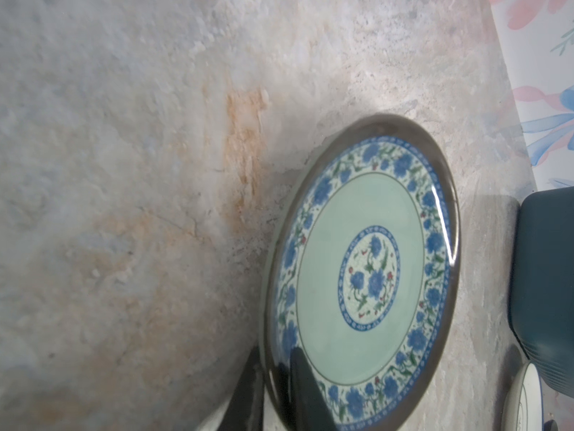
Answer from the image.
Identify whichever of point <530, 88> and the teal plate near <361, 275> lies farther from the camera.
(A) point <530, 88>
(B) the teal plate near <361, 275>
=> A
How far from the camera would you say point <130, 114> is?
(A) 150 millimeters
(B) 35 millimeters
(C) 73 millimeters
=> C
Tell me the distance from the camera to point <225, 138>.
(A) 91 millimeters
(B) 164 millimeters
=> A
Which is at less depth: point <46, 106> or point <510, 41>?
(A) point <46, 106>
(B) point <510, 41>
=> A
How far is point <59, 51> from where the picture was taken?
(A) 116 millimeters
(B) 63 millimeters
=> B
distance camera point <195, 32>
(A) 86 millimeters
(B) 46 millimeters
(C) 160 millimeters
(D) 296 millimeters
=> A
